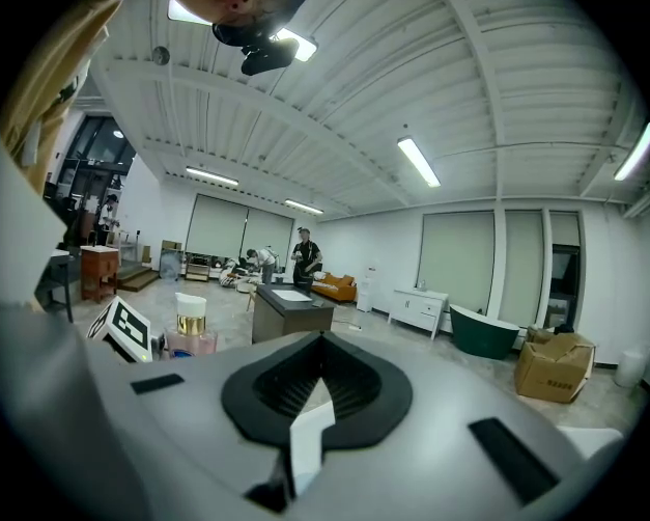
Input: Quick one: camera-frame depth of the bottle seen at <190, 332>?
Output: Around 0.5 feet.
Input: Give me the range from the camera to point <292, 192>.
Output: Around 11.4 feet.
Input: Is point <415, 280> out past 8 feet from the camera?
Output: Yes.
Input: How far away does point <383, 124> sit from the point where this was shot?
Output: Around 4.7 feet.
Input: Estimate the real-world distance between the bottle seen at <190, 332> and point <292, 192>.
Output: Around 12.4 feet.
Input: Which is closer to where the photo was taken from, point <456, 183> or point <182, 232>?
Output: Point <456, 183>.
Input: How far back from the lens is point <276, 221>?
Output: Around 16.6 feet.
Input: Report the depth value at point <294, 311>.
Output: Around 3.5 feet.
